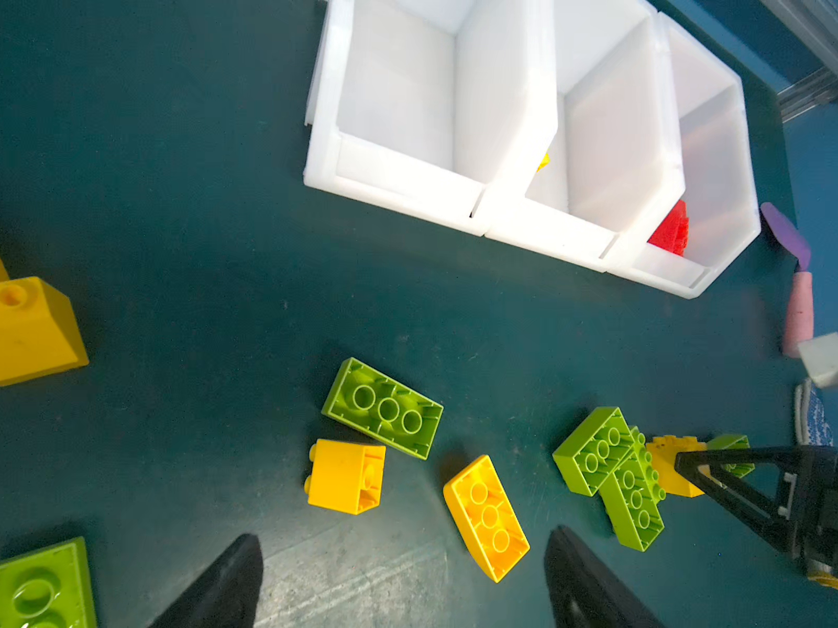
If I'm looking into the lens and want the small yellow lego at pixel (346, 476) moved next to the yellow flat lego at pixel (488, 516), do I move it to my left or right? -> left
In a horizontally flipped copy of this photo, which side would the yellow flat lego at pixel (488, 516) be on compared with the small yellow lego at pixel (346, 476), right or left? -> left
